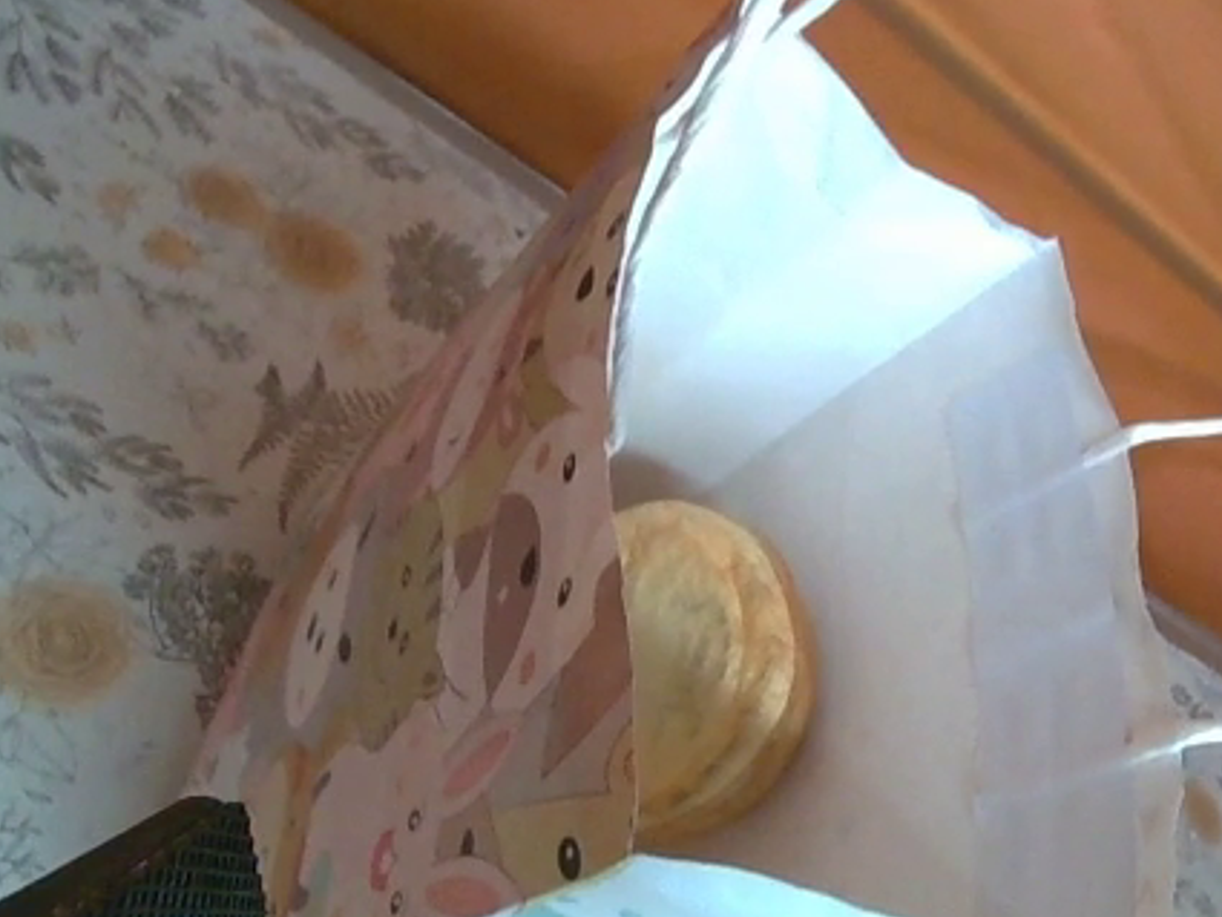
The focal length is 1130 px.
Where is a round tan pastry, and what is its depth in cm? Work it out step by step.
Pixel: (726, 679)
Edges: (710, 513), (730, 817)
Apparent span = sqrt((730 - 710)^2 + (817 - 513)^2) = 305 px
Actual span ≈ 8.3 cm
Distance from the camera = focal length * actual span / apparent span = 1130 * 8.3 / 305 = 30.8 cm
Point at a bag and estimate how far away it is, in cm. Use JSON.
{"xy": [763, 323], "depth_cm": 31.5}
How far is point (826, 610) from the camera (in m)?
0.321
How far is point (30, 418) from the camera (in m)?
0.373
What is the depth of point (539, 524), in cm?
17.7
